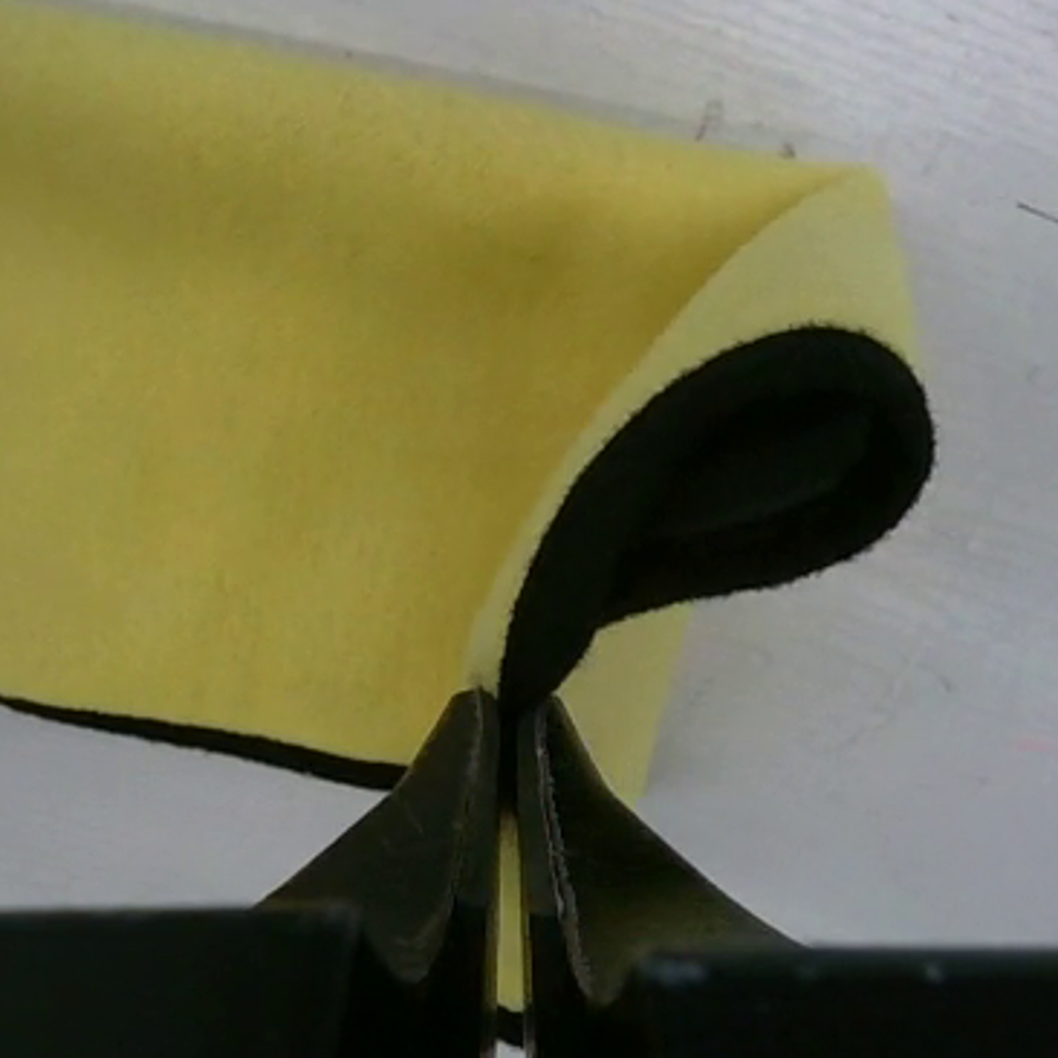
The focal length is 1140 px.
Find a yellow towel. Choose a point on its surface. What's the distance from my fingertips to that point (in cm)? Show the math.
Where the fingertips would meet: at (509, 722), depth ≈ 14.9 cm
Yellow towel: at (186, 385), depth ≈ 21.6 cm
Ahead = object depth − fingertip depth = 21.6 − 14.9 = 6.7 cm
Right of the fingertips ≈ -6.2 cm
Down from the fingertips ≈ -5.6 cm
Total distance = √(ahead² + right² + down²) = √(6.7² + (-6.2)² + (-5.6)²) = 10.7 cm
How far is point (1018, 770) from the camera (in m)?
0.256
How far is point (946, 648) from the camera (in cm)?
24.3
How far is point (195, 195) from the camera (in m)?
0.198
